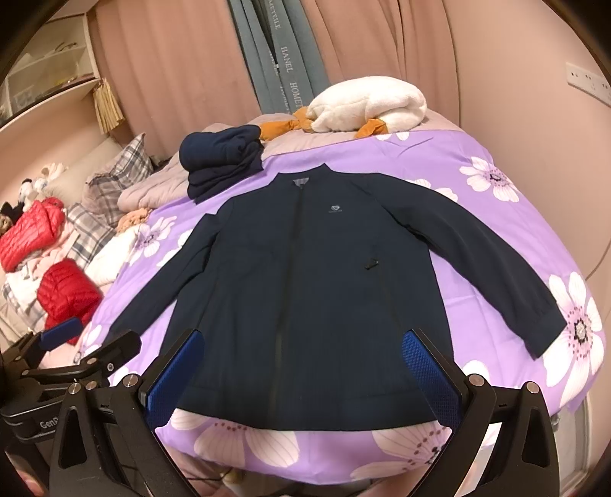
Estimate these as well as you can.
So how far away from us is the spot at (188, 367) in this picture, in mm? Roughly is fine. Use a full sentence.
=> The spot at (188, 367) lies at roughly 88 mm from the camera.
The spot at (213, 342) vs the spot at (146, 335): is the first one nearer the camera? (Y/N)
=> Y
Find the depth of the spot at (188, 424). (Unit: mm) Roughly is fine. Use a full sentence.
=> The camera depth at the spot at (188, 424) is 274 mm.
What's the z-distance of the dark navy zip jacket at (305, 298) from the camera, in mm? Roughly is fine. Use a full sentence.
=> The image puts the dark navy zip jacket at (305, 298) at a depth of 385 mm.
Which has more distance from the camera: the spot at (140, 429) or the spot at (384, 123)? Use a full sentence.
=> Of the two, the spot at (384, 123) and the spot at (140, 429), the farther is the spot at (384, 123).
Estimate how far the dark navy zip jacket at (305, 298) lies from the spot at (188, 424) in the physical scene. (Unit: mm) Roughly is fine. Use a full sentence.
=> Going straight from the spot at (188, 424) to the dark navy zip jacket at (305, 298) covers 291 mm.
